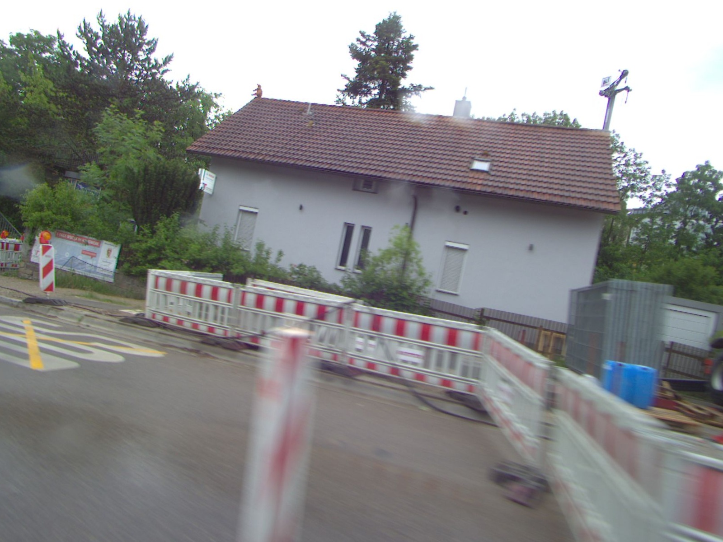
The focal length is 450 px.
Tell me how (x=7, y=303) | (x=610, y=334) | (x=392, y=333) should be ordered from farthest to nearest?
(x=7, y=303), (x=610, y=334), (x=392, y=333)

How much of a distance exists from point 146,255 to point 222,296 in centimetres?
683

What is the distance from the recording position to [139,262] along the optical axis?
44.9ft

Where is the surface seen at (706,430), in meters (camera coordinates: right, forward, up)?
(5.30, 6.96, -2.36)

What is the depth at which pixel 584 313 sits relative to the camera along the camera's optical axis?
10.1 metres

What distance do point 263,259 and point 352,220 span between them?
315cm

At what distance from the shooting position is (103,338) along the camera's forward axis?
25.3ft

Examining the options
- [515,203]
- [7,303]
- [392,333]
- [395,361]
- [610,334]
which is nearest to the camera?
[392,333]

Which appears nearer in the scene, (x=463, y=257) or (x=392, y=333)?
(x=392, y=333)

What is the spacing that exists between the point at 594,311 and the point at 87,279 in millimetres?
14101

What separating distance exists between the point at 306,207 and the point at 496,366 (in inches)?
414

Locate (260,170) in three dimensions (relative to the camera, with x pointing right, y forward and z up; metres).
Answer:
(-3.59, 15.70, 3.39)

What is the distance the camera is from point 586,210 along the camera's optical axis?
12.3 metres

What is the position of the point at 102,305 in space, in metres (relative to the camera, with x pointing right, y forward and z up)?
(-6.34, 10.68, -0.80)

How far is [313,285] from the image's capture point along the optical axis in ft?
42.4

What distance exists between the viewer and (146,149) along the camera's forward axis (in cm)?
1509

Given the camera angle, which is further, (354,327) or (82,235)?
(82,235)

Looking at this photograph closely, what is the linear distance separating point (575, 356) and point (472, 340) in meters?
5.57

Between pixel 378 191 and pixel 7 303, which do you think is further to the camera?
pixel 378 191

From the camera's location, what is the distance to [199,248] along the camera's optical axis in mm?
13125

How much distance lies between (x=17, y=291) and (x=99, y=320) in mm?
4264

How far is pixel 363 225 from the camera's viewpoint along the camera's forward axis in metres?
14.6

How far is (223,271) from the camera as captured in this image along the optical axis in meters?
13.2
